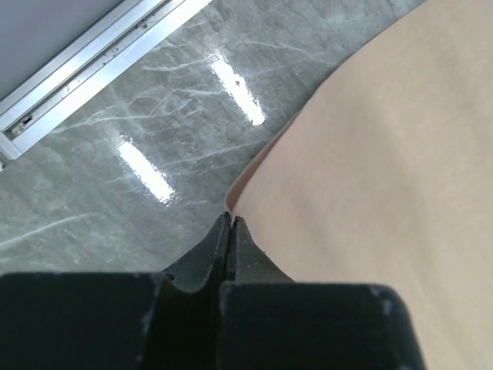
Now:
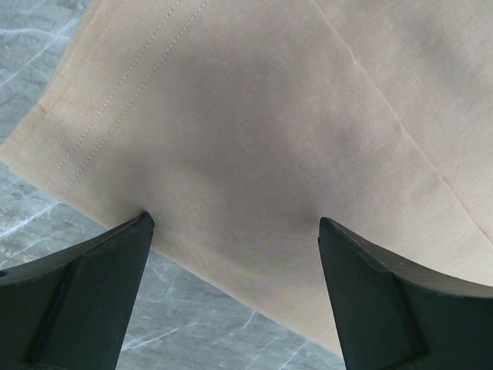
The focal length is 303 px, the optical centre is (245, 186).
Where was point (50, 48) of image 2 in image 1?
[305, 60]
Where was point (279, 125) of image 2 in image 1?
[393, 132]
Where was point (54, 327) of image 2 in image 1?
on the gripper
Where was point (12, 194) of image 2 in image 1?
[241, 127]
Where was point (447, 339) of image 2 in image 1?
on the gripper
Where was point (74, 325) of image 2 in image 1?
on the gripper
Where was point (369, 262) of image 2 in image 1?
on the gripper
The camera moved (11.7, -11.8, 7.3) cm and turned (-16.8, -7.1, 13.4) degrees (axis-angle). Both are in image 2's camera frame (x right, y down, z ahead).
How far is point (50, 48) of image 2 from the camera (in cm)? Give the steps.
Match in image 1: (305, 60)
Lens distortion: small
Without the rotation = (305, 60) rotated by (16.8, 7.1, -13.4) degrees = (311, -88)
Parallax in x = 311 − 50 = 261 px
Pixels from centre = 311 − 245 = 66 px
Depth = (focal length × move right − pixels from centre × move ahead) ÷ parallax = (303 × 11.7 − 66 × 7.3) ÷ 261 = (3545.1 − 481.8) ÷ 261 = 3063.3 ÷ 261 = 11.7 cm
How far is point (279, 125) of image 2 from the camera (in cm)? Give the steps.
Match in image 1: (393, 132)
Lens distortion: small
Without the rotation = (393, 132) rotated by (16.8, 7.1, -13.4) degrees = (434, -22)
Parallax in x = 434 − 279 = 155 px
Pixels from centre = 434 − 245 = 189 px
Depth = (focal length × move right − pixels from centre × move ahead) ÷ parallax = (303 × 11.7 − 189 × 7.3) ÷ 155 = (3545.1 − 1379.7) ÷ 155 = 2165.4 ÷ 155 = 14.0 cm
